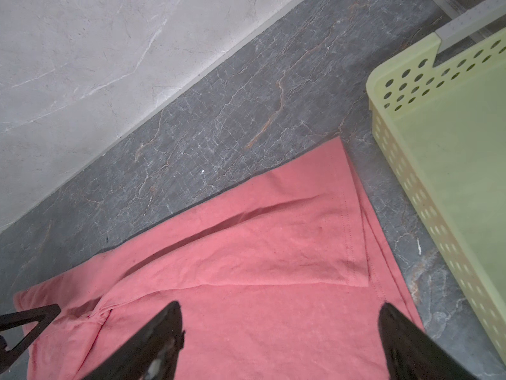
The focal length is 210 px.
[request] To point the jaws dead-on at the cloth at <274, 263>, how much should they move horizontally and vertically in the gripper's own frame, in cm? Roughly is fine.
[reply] 1 cm left / 10 cm down
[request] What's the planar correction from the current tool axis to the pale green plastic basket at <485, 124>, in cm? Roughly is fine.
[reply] 21 cm right / 5 cm up
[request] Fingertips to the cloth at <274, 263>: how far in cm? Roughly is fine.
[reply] 17 cm
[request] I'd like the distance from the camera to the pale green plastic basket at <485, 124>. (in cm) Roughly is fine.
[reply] 21 cm
